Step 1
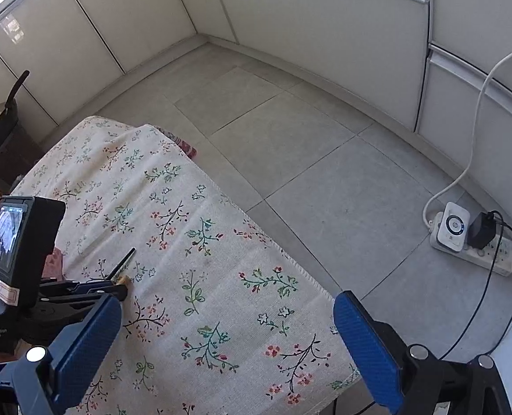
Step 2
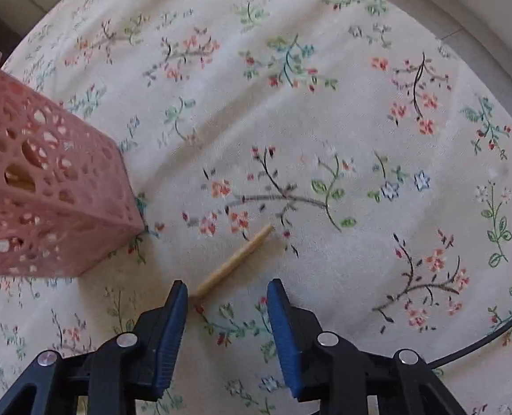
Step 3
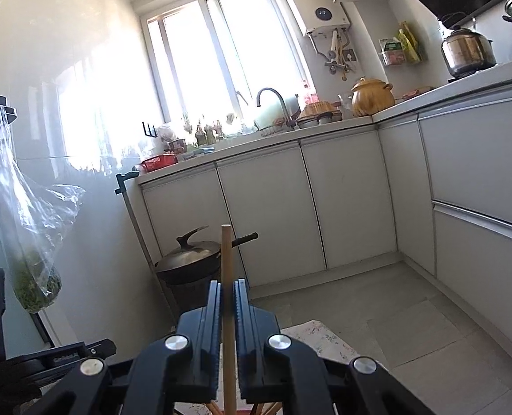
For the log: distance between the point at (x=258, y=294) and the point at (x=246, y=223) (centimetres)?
38.7 centimeters
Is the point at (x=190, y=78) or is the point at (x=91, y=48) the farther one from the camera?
the point at (x=190, y=78)
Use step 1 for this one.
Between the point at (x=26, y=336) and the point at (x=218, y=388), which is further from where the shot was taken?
the point at (x=218, y=388)
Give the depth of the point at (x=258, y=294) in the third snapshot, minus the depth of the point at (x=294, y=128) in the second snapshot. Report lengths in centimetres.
122.5 centimeters
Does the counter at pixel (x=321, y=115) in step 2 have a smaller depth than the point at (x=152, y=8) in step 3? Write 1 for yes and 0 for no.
1
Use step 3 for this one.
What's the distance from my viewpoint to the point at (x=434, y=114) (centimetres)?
70.6 centimeters
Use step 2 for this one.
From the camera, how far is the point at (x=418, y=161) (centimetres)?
12.0 centimeters
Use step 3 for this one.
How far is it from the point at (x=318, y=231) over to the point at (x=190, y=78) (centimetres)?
142.9 centimeters
